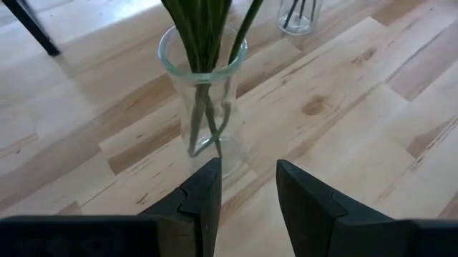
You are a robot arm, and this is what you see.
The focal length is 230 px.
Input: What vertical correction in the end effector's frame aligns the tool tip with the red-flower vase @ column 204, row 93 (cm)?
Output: up: 3.0 cm
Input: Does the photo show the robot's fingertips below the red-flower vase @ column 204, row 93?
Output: yes
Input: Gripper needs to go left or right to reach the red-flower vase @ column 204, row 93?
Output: left
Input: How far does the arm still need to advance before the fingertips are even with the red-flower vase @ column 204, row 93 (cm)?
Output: about 3.7 cm
